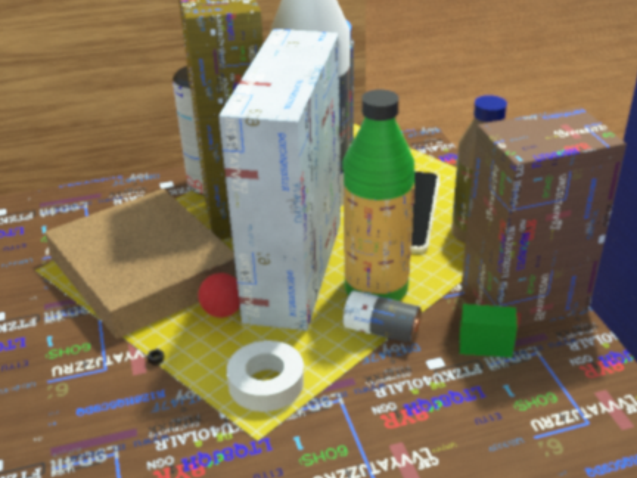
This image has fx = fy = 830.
In the real scene, the box located at (283, 176) and the battery located at (382, 316) are separated by 15 cm, point to point.
The estimated depth of the ball located at (220, 295) from the camera is 72 cm.
Seen from the camera, the spot at pixel (214, 219) lies further off than the box located at (283, 176) by about 19 cm.
The spot at pixel (263, 297) lies at roughly 72 cm from the camera.
From the lens, the spot at pixel (285, 39) is about 73 cm away.
